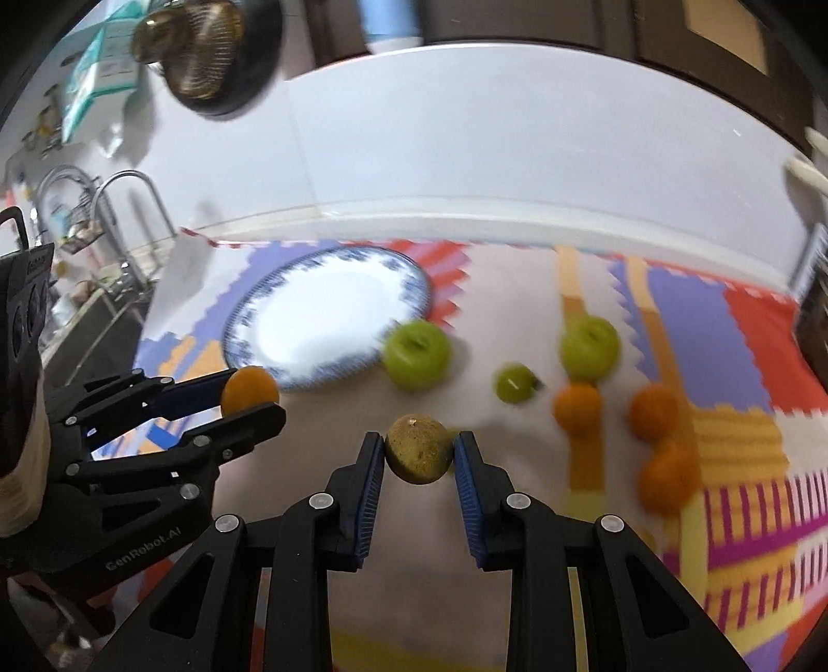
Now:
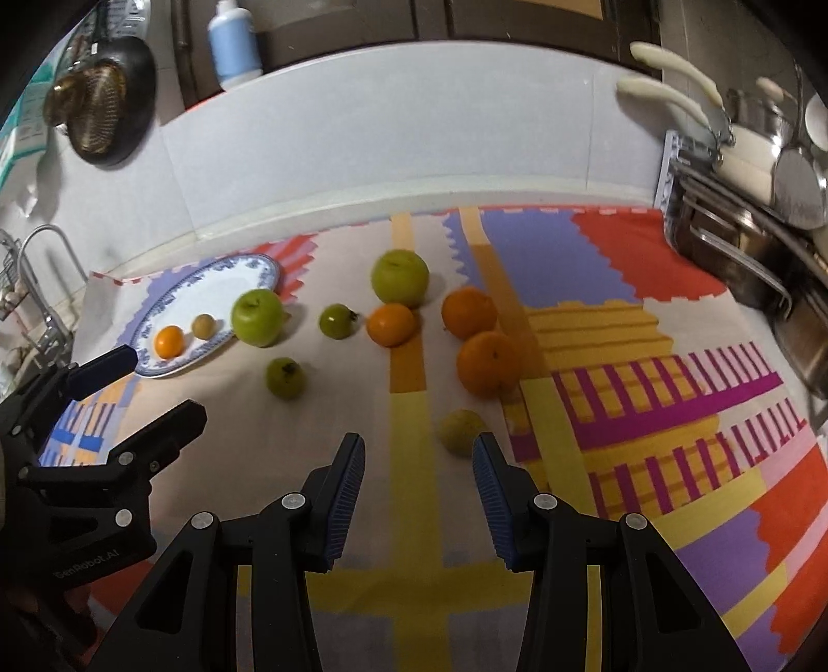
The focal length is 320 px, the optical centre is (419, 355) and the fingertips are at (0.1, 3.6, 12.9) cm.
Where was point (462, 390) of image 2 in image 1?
[634, 496]
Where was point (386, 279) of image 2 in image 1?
[582, 353]
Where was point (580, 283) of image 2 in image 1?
[731, 380]
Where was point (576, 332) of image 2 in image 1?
[728, 444]
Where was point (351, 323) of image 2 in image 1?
[531, 391]
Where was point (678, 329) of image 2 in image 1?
[794, 449]
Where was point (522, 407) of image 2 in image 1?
[677, 522]
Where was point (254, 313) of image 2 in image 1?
[417, 356]
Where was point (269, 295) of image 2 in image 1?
[438, 336]
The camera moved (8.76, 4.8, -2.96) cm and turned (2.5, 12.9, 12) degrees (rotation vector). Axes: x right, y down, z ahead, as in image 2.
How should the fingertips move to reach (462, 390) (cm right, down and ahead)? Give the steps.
Match in image 1: (634, 496)
Lens distortion: too large to triangulate
Depth by eye: about 20.9 cm
Right of the camera = (x - centre x) * depth / focal length = (462 - 419) * 20.9 / 320 = 2.8 cm
Down from the camera = (y - centre y) * depth / focal length = (390 - 355) * 20.9 / 320 = 2.3 cm
Offset = (right, down, depth) - fingertips = (2.8, 2.3, 20.9) - (0.1, 3.6, 12.9) = (2.7, -1.3, 8.0) cm
Between the fingers? no
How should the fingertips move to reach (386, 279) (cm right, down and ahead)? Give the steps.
Match in image 1: (582, 353)
Lens distortion: too large to triangulate
Depth by eye: about 24.4 cm
Right of the camera = (x - centre x) * depth / focal length = (386 - 419) * 24.4 / 320 = -2.5 cm
Down from the camera = (y - centre y) * depth / focal length = (279 - 355) * 24.4 / 320 = -5.8 cm
Offset = (right, down, depth) - fingertips = (-2.5, -5.8, 24.4) - (0.1, 3.6, 12.9) = (-2.6, -9.4, 11.5) cm
Between the fingers? no
